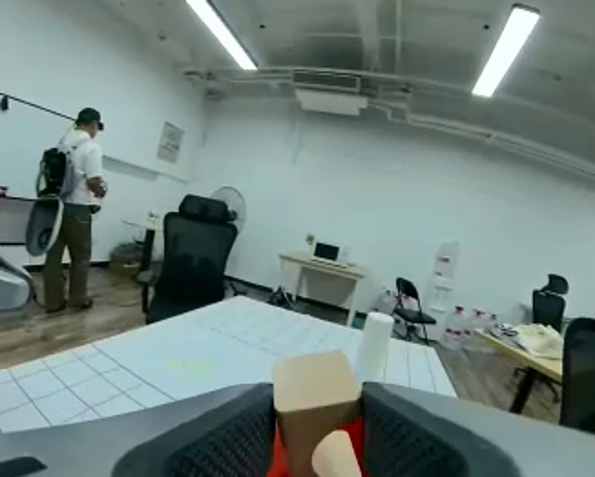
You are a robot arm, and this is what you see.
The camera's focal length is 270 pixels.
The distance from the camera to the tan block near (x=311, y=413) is 0.3 feet.
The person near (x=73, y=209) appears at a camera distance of 6.2 feet.
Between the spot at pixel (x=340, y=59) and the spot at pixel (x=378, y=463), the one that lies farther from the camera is the spot at pixel (x=340, y=59).
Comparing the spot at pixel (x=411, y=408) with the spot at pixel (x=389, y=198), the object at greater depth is the spot at pixel (x=389, y=198).
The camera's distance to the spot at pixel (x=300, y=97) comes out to 12.1 feet.
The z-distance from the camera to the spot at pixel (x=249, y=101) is 14.9 feet.
